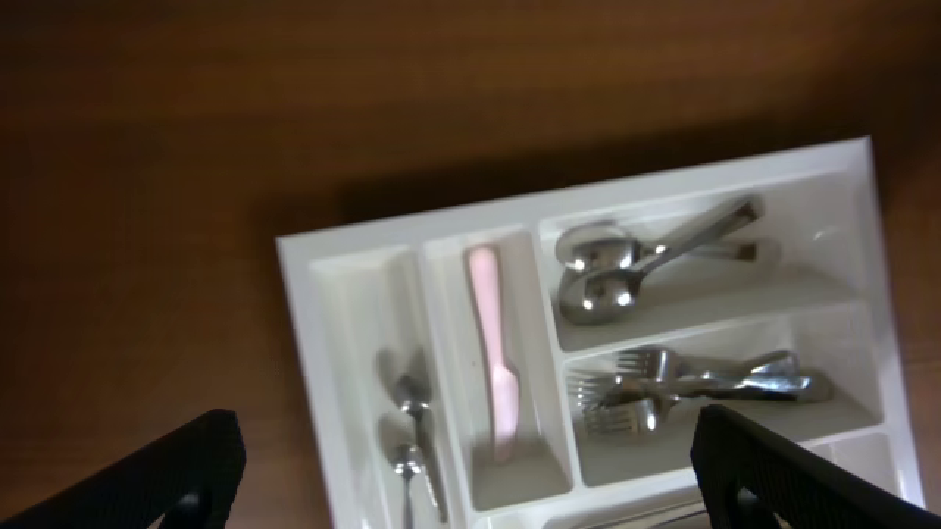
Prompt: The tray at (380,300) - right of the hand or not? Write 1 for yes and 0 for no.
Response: 0

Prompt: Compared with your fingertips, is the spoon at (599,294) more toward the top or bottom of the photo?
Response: Top

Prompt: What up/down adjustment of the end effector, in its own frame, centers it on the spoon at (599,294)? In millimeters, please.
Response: Down by 117 millimeters

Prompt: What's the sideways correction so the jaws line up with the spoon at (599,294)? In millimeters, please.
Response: Right by 102 millimeters

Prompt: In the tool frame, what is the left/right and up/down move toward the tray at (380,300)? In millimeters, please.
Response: Left by 74 millimeters / down by 121 millimeters

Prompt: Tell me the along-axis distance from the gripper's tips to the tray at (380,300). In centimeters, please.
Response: 26.0 centimeters

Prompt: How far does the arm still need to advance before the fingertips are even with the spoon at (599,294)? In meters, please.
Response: 0.263 meters

